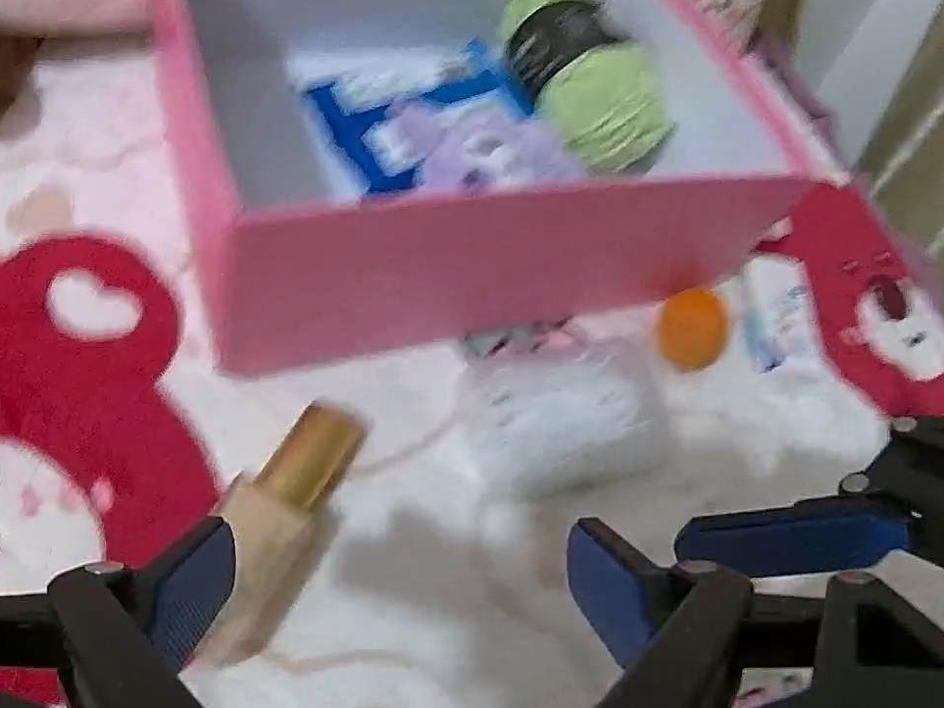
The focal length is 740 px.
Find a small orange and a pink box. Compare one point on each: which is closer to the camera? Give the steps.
Small orange: at (693, 319), depth ≈ 34.7 cm
Pink box: at (307, 275), depth ≈ 24.6 cm
Depths: 24.6 < 34.7
Answer: pink box
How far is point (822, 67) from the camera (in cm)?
88.4
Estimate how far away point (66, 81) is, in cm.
36.1
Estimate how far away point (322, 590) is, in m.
0.27
